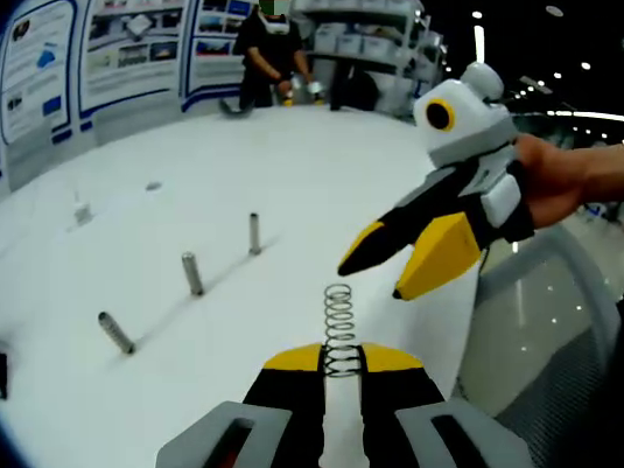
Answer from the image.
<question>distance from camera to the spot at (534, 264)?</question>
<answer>23.5 cm</answer>
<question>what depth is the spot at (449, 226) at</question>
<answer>10.8 cm</answer>
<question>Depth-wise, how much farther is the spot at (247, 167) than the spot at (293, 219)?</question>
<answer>15.2 cm</answer>
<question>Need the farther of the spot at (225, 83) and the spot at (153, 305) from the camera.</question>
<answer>the spot at (225, 83)</answer>
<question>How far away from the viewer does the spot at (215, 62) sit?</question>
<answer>178.6 cm</answer>
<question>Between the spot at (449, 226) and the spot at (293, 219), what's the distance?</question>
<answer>30.3 cm</answer>
